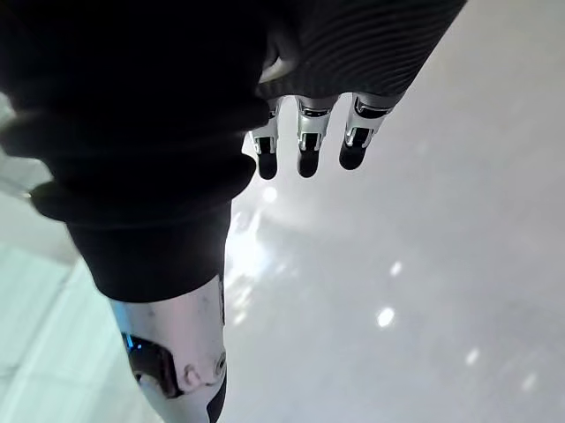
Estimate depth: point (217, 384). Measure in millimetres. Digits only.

80

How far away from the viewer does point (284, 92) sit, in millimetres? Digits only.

77

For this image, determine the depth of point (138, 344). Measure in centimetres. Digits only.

6.4

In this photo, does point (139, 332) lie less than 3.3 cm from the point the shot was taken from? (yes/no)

no

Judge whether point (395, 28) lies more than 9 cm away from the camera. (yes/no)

no

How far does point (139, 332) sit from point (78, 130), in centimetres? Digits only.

4.5

